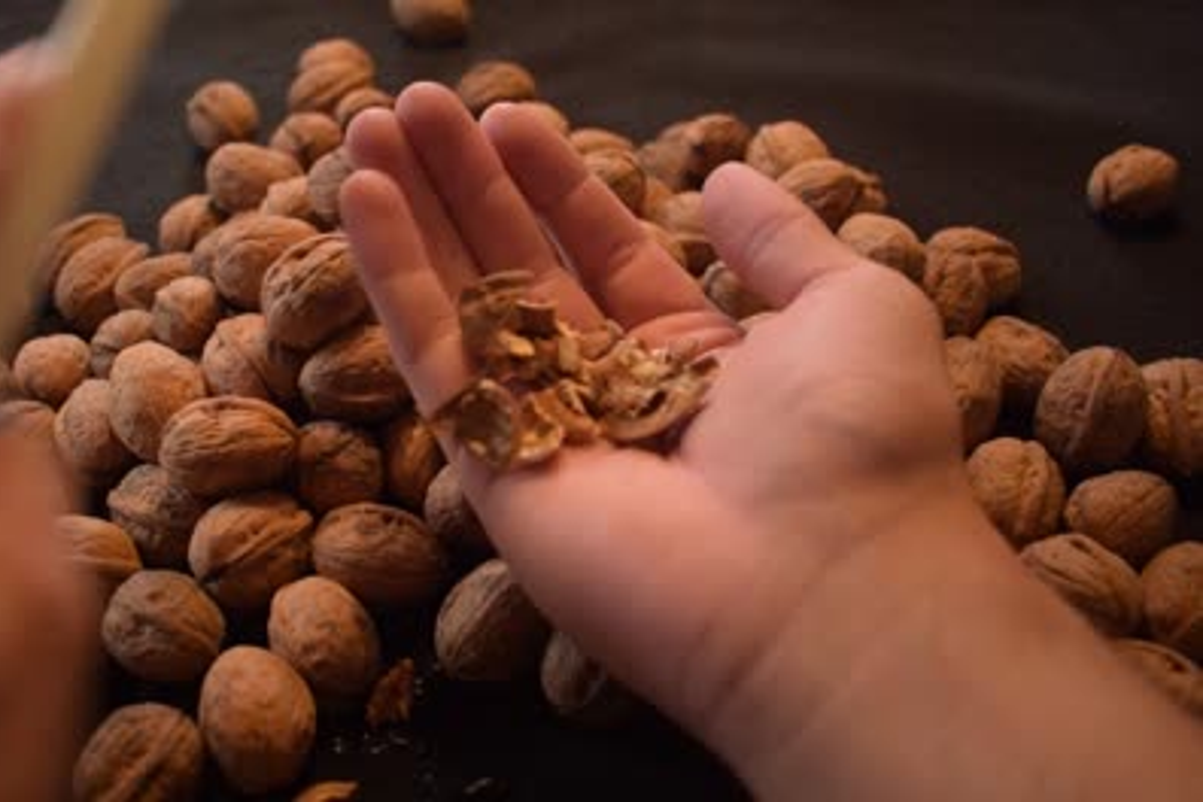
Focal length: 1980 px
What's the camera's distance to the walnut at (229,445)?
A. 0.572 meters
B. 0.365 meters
A.
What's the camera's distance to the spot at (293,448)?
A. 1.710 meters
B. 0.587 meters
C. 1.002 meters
B.
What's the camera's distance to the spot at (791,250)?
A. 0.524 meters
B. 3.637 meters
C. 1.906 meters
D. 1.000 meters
A.
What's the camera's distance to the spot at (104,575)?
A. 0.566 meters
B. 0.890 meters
A.
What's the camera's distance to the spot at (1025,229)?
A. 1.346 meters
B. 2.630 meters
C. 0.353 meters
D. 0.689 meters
D.
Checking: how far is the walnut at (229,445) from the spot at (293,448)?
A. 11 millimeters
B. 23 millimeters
B.
